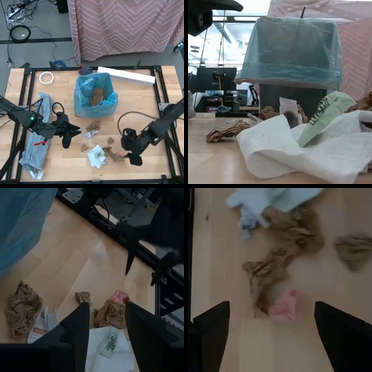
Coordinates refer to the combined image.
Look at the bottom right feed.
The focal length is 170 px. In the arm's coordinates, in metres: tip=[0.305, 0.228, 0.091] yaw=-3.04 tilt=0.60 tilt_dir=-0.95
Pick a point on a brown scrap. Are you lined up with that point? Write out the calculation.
Brown scrap: at (266, 275)
Spot straight below the gripper: (288, 308)
Offset right in the image ~ -0.026 m
Offset up in the image ~ 0.040 m
Image right, in the arm's axes = (cos(yaw), sin(yaw)) = (cos(-3.04), sin(-3.04)) = (-0.995, -0.101)
Image up, in the arm's axes = (-sin(yaw), cos(yaw)) = (0.101, -0.995)
Move = offset right * image right + offset up * image up = -0.026 * (-0.995, -0.101) + 0.040 * (0.101, -0.995) = (0.030, -0.037) m
New position = tip + move = (0.305, 0.228) + (0.030, -0.037) = (0.335, 0.191) m
Length of the move = sqrt(0.030**2 + (-0.037)**2) = 0.048 m
Lined up (within 0.02 m)? 0.048 >= 0.02, so no
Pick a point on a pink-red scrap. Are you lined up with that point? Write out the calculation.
Pink-red scrap: at (286, 306)
Spot straight below the gripper: (288, 308)
Offset right in the image ~ -0.002 m
Offset up in the image ~ 0.002 m
Image right, in the arm's axes = (cos(yaw), sin(yaw)) = (cos(-3.04), sin(-3.04)) = (-0.995, -0.101)
Image up, in the arm's axes = (-sin(yaw), cos(yaw)) = (0.101, -0.995)
Move = offset right * image right + offset up * image up = -0.002 * (-0.995, -0.101) + 0.002 * (0.101, -0.995) = (0.002, -0.002) m
New position = tip + move = (0.305, 0.228) + (0.002, -0.002) = (0.307, 0.226) m
Length of the move = sqrt(0.002**2 + (-0.002)**2) = 0.003 m
Lined up (within 0.02 m)? 0.003 < 0.02, so yes
